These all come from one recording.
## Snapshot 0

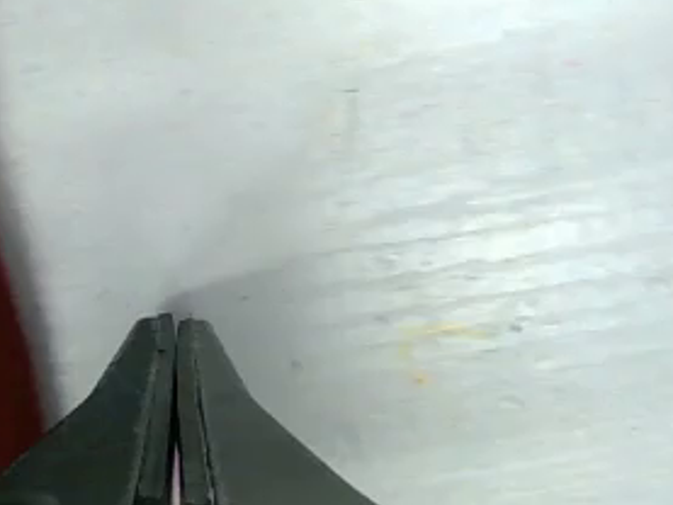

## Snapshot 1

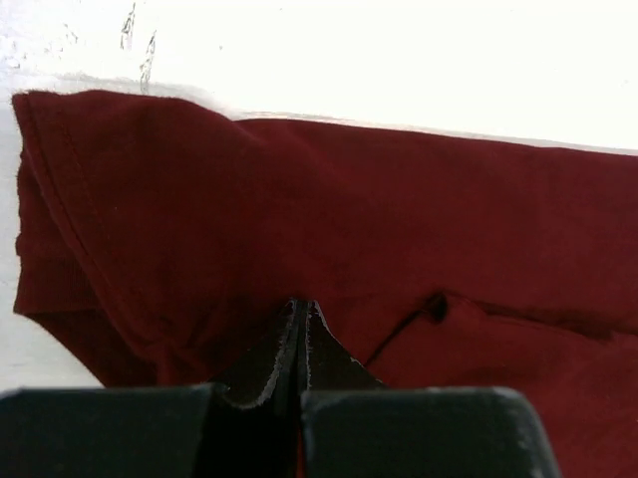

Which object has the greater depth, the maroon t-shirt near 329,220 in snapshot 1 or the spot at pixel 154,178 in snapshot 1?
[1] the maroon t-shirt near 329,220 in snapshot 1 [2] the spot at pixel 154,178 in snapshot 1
[1] the maroon t-shirt near 329,220 in snapshot 1
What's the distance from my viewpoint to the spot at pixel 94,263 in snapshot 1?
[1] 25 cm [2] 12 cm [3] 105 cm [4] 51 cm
[2] 12 cm
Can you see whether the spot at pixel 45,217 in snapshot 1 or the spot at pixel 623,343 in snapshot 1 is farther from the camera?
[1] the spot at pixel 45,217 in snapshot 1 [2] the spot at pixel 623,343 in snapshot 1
[2] the spot at pixel 623,343 in snapshot 1
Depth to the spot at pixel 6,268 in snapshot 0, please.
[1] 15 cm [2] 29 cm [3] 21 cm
[1] 15 cm
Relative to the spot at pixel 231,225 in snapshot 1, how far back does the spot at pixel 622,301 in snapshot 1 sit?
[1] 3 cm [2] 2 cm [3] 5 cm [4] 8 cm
[4] 8 cm
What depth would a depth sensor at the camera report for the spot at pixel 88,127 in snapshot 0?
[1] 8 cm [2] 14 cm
[2] 14 cm
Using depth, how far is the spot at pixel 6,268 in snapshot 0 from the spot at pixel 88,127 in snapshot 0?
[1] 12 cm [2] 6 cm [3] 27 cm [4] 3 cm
[4] 3 cm
